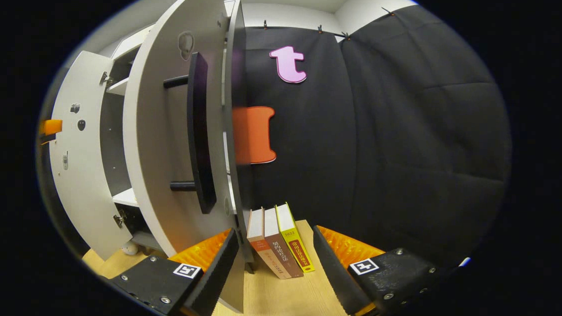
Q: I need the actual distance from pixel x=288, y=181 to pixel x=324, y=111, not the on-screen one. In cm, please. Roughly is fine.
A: 46 cm
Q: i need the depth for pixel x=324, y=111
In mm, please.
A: 791 mm
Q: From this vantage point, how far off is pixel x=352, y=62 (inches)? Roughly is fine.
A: 29 in
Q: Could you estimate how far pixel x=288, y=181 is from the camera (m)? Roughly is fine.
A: 0.83 m
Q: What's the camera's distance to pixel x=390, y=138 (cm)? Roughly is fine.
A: 66 cm
